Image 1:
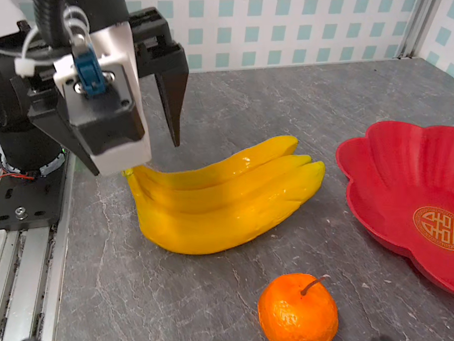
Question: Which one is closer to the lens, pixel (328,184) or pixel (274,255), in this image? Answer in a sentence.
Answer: The nearer to the camera, of pixel (328,184) and pixel (274,255), is pixel (274,255).

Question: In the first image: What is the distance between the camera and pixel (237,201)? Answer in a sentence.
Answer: Looking through the camera, pixel (237,201) is about 34.5 cm away.

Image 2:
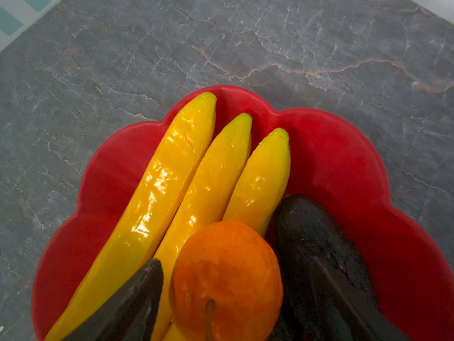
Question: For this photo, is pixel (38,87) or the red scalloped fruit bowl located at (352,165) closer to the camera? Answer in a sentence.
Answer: Between pixel (38,87) and the red scalloped fruit bowl located at (352,165), the one that comes first in depth is the red scalloped fruit bowl located at (352,165).

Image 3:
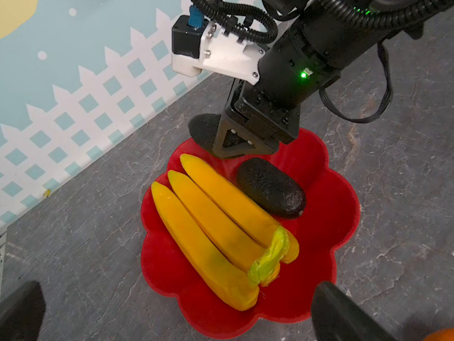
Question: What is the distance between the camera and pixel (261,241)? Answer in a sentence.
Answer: The z-distance from the camera to pixel (261,241) is 31.3 cm.

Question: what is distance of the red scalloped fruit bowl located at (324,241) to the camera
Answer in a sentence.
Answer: The camera sees the red scalloped fruit bowl located at (324,241) at a depth of 29.7 cm.

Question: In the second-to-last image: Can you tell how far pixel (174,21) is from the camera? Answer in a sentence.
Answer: The range from the camera to pixel (174,21) is 23.4 cm.

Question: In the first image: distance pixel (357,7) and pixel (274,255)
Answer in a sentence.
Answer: As the crow flies, pixel (357,7) to pixel (274,255) is 61.7 cm.

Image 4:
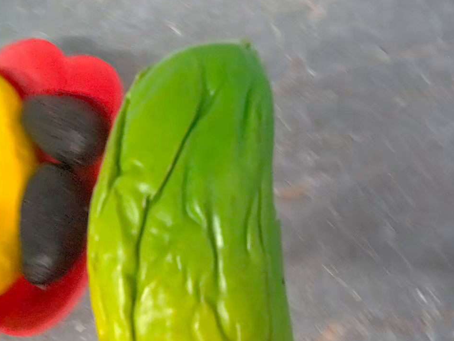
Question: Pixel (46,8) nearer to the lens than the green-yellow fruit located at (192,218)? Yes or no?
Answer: no

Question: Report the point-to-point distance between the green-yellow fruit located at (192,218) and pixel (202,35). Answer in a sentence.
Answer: In the real scene, the green-yellow fruit located at (192,218) and pixel (202,35) are separated by 29.6 cm, point to point.

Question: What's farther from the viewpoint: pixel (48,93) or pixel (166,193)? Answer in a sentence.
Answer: When pixel (48,93) and pixel (166,193) are compared by camera distance, the farther is pixel (48,93).

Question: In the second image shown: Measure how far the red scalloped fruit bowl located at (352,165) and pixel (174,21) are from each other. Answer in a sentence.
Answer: The vector from the red scalloped fruit bowl located at (352,165) to pixel (174,21) has a length of 25.2 cm.

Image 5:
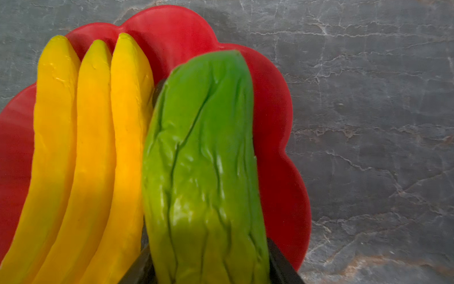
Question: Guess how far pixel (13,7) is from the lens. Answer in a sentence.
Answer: The camera is separated from pixel (13,7) by 24.8 cm.

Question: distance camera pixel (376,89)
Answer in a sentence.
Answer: Along the camera's viewing axis, pixel (376,89) is 17.6 cm out.

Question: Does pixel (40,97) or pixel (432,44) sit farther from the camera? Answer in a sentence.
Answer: Checking pixel (40,97) against pixel (432,44), the farther from the camera turns out to be pixel (432,44).

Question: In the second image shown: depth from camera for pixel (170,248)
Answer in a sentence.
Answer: Along the camera's viewing axis, pixel (170,248) is 14.1 cm out.

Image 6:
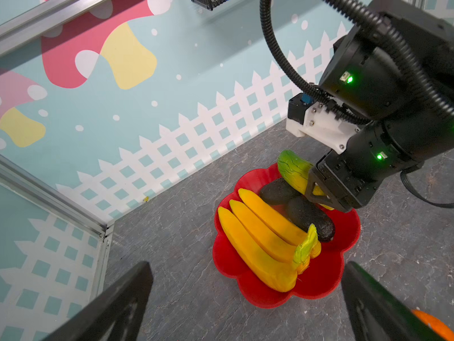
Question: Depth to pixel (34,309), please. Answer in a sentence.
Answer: In this image, the depth of pixel (34,309) is roughly 42.2 cm.

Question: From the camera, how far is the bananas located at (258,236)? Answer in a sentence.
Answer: From the viewpoint of this photo, the bananas located at (258,236) is 33.8 cm away.

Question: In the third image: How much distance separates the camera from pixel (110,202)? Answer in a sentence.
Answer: Pixel (110,202) lies at roughly 45.7 cm from the camera.

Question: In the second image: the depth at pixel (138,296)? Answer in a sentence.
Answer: From where the picture was taken, pixel (138,296) is about 8.3 cm away.

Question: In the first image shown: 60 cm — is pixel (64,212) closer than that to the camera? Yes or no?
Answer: yes

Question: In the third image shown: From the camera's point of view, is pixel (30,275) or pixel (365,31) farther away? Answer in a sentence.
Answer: Of the two, pixel (365,31) and pixel (30,275), the farther is pixel (30,275).

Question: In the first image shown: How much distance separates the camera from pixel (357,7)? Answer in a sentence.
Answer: The depth at pixel (357,7) is 74.5 cm.

